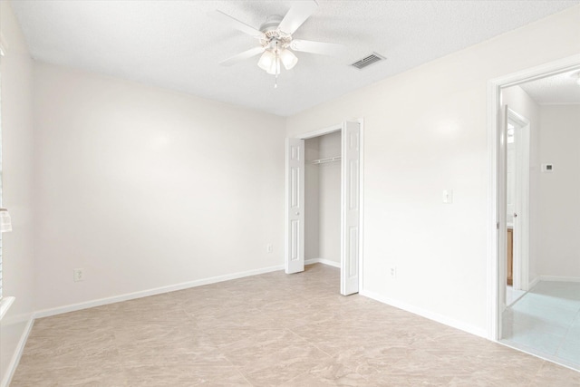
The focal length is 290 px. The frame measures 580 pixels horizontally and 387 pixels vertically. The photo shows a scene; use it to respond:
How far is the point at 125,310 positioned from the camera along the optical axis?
10.5 ft

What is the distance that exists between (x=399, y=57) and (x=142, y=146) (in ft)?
10.2

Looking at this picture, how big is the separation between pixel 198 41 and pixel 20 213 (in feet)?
6.83

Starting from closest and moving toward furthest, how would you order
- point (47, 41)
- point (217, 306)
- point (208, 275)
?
point (47, 41) < point (217, 306) < point (208, 275)

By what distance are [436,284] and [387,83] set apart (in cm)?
228

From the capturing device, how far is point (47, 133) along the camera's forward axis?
3023 millimetres

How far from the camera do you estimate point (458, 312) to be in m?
2.75

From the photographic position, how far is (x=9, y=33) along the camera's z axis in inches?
80.7

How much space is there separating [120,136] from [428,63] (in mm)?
3550

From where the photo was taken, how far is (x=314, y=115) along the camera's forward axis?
4.48 m

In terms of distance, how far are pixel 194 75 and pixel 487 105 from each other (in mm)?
2988

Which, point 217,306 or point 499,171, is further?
point 217,306

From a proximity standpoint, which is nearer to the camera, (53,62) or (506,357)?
(506,357)

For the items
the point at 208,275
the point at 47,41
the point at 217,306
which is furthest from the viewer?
the point at 208,275

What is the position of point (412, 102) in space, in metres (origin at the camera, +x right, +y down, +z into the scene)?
(1.34, -0.99, 3.15)

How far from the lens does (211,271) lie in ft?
13.7

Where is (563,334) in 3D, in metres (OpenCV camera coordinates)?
(2.46, 1.27, 2.61)

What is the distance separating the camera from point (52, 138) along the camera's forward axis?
3.05 metres

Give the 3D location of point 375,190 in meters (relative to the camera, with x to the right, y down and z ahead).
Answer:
(1.05, -0.03, 3.54)

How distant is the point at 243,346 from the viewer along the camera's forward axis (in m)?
2.46

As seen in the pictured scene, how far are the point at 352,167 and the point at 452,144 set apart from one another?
1.20 meters

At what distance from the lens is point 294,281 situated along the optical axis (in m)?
4.29

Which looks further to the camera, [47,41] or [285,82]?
[285,82]
